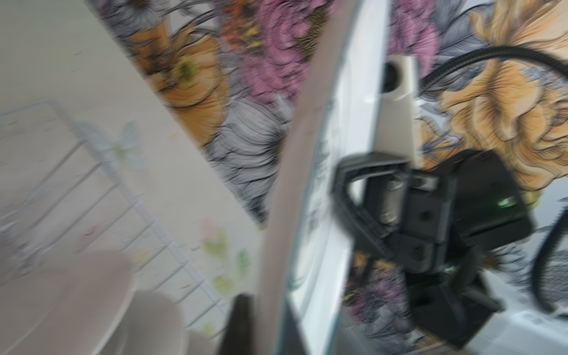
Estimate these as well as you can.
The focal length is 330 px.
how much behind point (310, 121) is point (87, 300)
0.142 meters.

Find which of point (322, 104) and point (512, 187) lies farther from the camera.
Point (512, 187).

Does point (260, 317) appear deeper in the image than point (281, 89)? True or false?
False.

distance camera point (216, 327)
0.479 meters.

